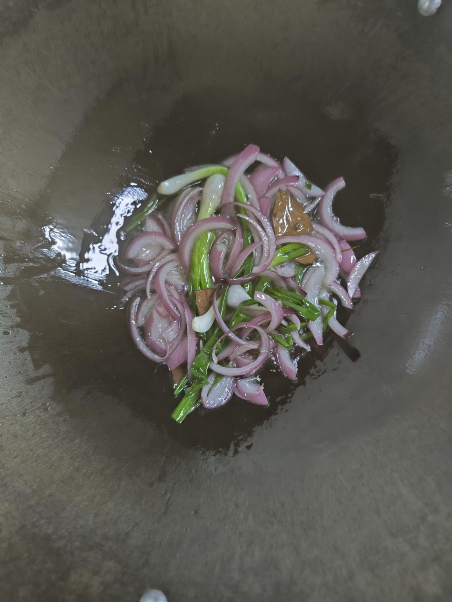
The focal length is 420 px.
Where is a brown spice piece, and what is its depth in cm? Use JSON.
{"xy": [291, 220], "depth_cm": 30.8}
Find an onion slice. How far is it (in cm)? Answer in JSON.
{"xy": [138, 335], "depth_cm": 30.5}
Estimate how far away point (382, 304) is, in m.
0.306
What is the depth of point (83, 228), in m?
0.313
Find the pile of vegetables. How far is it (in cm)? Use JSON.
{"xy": [237, 274], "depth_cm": 30.0}
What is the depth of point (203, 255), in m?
0.300
